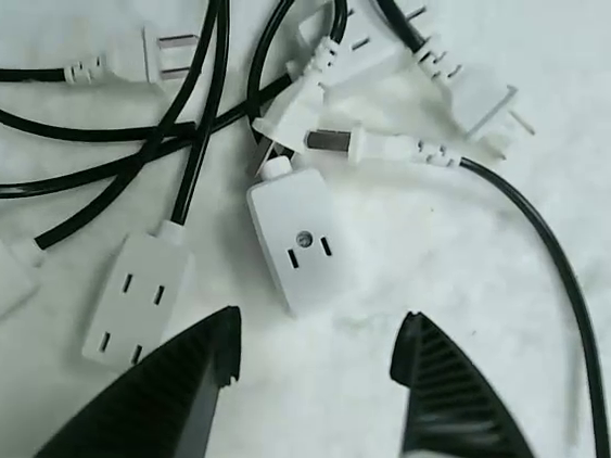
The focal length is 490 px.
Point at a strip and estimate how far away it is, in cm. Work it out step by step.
Pixel: (135, 297)
Endpoints: (110, 365), (172, 221)
Size in pixels = sqrt((172 - 110)^2 + (365 - 221)^2) = 157 px
Physical size: about 5.5 cm
Distance from the camera = focal length * physical size / size in pixels = 490 * 5.5 / 157 = 17.2 cm
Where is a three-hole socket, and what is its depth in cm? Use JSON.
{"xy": [301, 239], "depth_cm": 16.9}
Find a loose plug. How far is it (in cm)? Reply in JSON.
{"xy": [150, 60], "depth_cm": 19.4}
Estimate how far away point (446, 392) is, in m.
0.100
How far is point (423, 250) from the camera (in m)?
0.184
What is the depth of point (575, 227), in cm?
18.3
